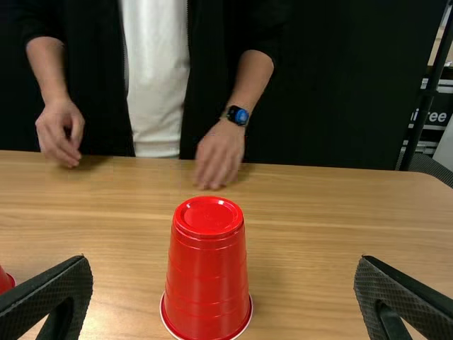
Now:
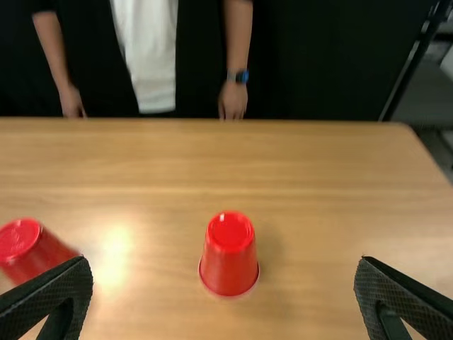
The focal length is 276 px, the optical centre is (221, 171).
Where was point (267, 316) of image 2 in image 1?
out of view
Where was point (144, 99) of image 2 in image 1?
[140, 137]
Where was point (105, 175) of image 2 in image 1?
[80, 200]
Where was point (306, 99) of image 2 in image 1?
[311, 158]
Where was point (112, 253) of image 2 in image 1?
hidden
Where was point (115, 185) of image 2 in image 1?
[90, 210]
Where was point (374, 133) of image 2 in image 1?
[392, 178]
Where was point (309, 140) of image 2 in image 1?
[322, 181]
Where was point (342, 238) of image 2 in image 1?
hidden
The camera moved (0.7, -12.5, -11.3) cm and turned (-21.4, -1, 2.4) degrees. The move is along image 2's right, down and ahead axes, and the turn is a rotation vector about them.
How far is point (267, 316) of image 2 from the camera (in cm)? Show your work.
Same point in image 1: out of view, so can't triangulate
Depth: about 38.9 cm
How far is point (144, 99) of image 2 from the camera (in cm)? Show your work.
Same point in image 1: (140, 137)
Lens distortion: small
With the camera's turn undone = (140, 137) rotated by (21.4, 1, -2.4) degrees = (132, 26)
Shift in y = 26 - 99 = -73 px
Pixels from centre = 26 - 171 = -145 px
Depth = (focal length * move down - pixels from centre * move ahead) / shift = (276 * (-12.5) - (-145) * (-11.3)) / (-73) = (-3450 - 1638.5) / (-73) = -5088.5 / (-73) = 69.7 cm
